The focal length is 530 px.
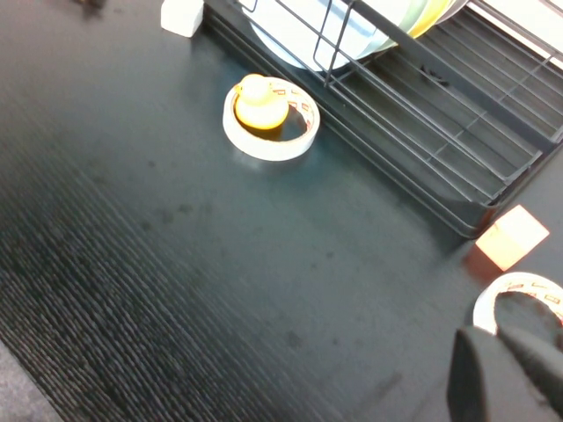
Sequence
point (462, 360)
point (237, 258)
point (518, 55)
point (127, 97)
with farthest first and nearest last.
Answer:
point (518, 55)
point (127, 97)
point (237, 258)
point (462, 360)

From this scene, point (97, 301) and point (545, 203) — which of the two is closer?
point (97, 301)

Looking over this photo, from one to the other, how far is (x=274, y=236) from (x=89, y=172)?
0.544 ft

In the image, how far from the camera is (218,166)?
488 millimetres

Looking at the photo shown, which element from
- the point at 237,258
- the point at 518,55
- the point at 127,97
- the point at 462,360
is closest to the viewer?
the point at 462,360

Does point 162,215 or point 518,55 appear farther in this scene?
point 518,55

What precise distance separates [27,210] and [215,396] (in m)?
0.208

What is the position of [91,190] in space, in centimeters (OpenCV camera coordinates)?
(-15.7, -2.7, 44.8)

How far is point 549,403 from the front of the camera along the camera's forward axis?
8.7 centimetres

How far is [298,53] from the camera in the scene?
0.562m

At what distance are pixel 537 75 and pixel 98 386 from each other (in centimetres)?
58.1

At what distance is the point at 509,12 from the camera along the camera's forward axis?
68.1 centimetres

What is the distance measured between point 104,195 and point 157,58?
175mm

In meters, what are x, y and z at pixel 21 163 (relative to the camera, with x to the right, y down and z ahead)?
(-0.215, -0.050, 0.448)

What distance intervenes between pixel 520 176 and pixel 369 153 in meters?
0.137

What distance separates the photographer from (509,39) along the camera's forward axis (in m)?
0.669

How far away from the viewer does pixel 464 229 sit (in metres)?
0.494

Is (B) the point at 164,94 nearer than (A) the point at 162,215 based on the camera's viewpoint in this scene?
No

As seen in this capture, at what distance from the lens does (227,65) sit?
56.0 centimetres

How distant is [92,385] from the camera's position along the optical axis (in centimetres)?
36.8

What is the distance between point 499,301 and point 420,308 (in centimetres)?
7.6

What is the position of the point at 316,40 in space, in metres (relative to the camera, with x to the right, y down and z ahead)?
(0.038, -0.189, 0.555)

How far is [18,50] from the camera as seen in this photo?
51.0 centimetres
